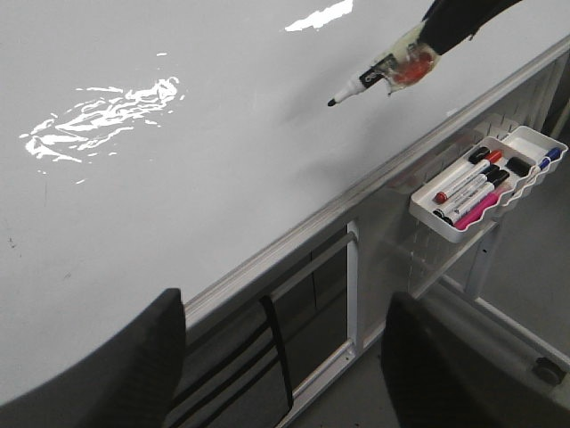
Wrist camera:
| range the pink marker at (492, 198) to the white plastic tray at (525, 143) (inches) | 8.4 |
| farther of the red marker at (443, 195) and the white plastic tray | white plastic tray |
